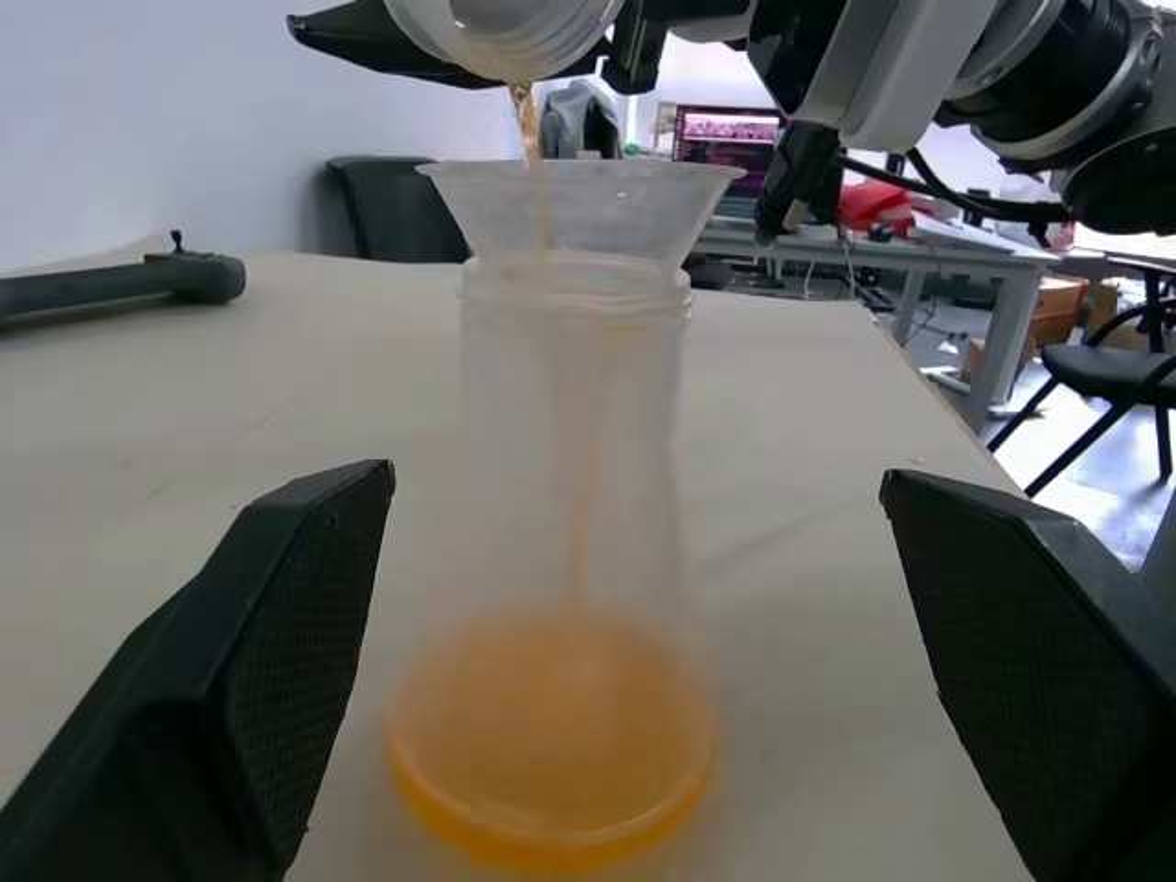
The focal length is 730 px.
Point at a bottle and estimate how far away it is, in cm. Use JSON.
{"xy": [511, 41], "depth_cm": 17.0}
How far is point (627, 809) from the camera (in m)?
0.178
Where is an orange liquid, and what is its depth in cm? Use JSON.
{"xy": [594, 706], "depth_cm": 20.7}
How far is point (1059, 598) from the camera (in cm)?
6.5
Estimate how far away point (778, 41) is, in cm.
16.4
